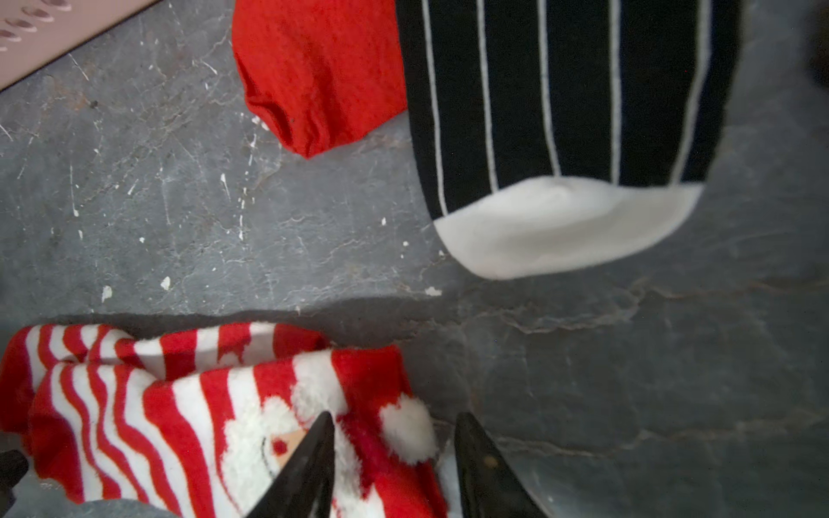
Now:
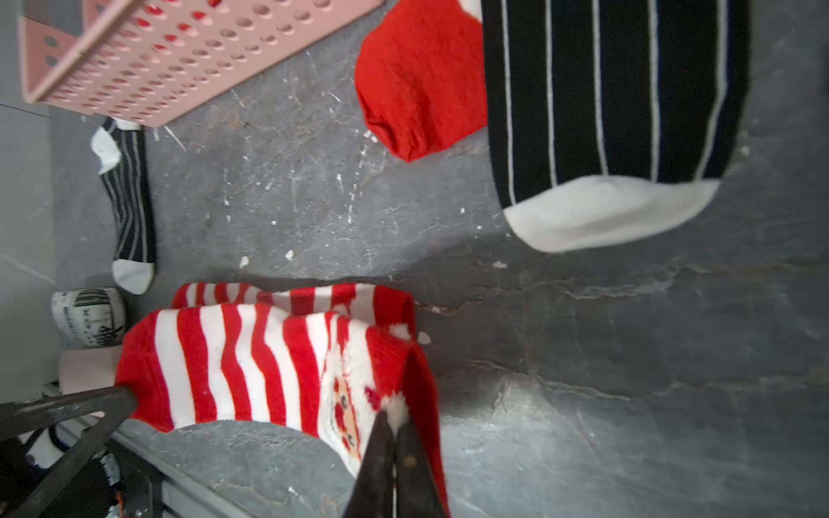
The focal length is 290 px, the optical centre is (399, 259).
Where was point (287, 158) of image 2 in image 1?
[153, 152]
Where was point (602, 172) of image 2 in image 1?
[554, 172]
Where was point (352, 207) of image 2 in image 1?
[243, 218]
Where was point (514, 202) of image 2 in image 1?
[446, 212]
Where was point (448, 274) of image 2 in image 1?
[370, 305]
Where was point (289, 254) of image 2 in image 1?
[165, 282]
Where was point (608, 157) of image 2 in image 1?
[559, 152]
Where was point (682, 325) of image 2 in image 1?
[649, 362]
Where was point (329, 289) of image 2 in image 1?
[215, 333]
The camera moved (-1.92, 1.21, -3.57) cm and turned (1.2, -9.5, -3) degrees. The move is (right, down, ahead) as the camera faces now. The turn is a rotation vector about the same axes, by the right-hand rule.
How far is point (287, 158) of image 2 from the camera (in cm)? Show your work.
In image 1: (153, 152)
Lens distortion: small
Corrected for the turn = (153, 152) rotated by (-1.2, 9.5, 3) degrees = (232, 160)
Disparity in x = 232 - 287 = -55 px
Pixels from centre = 232 - 399 = -167 px
Depth = (focal length × move right - pixels from centre × move ahead) / disparity = (290 × (-1.92) - (-167) × (-3.57)) / (-55) = (-556.8 - 596.19) / (-55) = -1152.99 / (-55) = 21.0 cm
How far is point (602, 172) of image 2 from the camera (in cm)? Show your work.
In image 1: (554, 172)
Lens distortion: small
Corrected for the turn = (554, 172) rotated by (-1.2, 9.5, 3) degrees = (626, 179)
Disparity in x = 626 - 602 = 24 px
Pixels from centre = 626 - 399 = 227 px
Depth = (focal length × move right - pixels from centre × move ahead) / disparity = (290 × (-1.92) - 227 × (-3.57)) / 24 = (-556.8 - (-810.39)) / 24 = 253.59 / 24 = 10.6 cm
